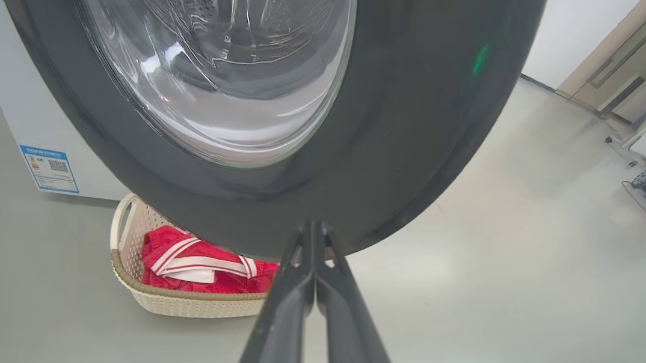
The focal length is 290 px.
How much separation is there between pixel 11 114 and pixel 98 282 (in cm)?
28.0

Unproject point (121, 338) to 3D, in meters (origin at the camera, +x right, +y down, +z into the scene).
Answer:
(-0.297, 0.231, 0.402)

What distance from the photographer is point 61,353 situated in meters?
0.353

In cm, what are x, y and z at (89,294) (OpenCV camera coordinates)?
(-35.4, 17.1, 41.3)

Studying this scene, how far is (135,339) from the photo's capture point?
410mm

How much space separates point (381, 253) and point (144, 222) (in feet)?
1.993

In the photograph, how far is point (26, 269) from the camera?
389mm

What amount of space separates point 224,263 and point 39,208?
1.055 feet

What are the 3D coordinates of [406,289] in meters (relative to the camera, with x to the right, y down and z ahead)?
(0.226, 0.295, 0.793)

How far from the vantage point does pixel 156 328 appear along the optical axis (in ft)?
1.425

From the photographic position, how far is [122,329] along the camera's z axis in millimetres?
409

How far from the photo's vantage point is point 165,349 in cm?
42.2

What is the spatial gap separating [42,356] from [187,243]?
0.229 meters

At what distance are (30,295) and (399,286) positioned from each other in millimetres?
754

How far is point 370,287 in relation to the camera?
0.734 m

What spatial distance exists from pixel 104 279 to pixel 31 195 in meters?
0.197

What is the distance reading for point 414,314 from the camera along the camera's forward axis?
2.459 ft

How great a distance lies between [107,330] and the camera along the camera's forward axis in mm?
399
